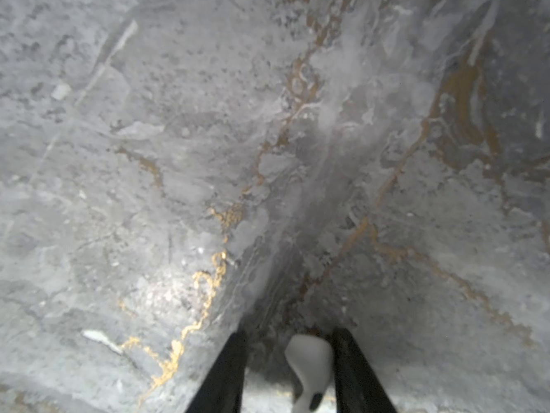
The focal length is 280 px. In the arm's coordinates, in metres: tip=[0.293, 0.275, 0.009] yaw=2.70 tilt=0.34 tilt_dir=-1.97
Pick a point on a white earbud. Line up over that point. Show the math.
White earbud: pixel (307, 352)
Where the gripper would land: (286, 346)
Offset right in the picture ~ 0.007 m
Offset up in the picture ~ 0.000 m
Picture right, in the arm's axes = (cos(yaw), sin(yaw)) = (cos(2.70), sin(2.70)) = (-0.904, 0.427)
Picture up, in the arm's axes = (-sin(yaw), cos(yaw)) = (-0.427, -0.904)
Move = offset right * picture right + offset up * picture up = 0.007 * (-0.904, 0.427) + 0.000 * (-0.427, -0.904) = (-0.006, 0.003) m
Goal = tip + move = (0.293, 0.275) + (-0.006, 0.003) = (0.287, 0.278) m
Distance to move = sqrt((-0.006)**2 + 0.003**2) = 0.007 m
Lined up to begin with (within 0.02 m)? 0.007 < 0.02, so yes
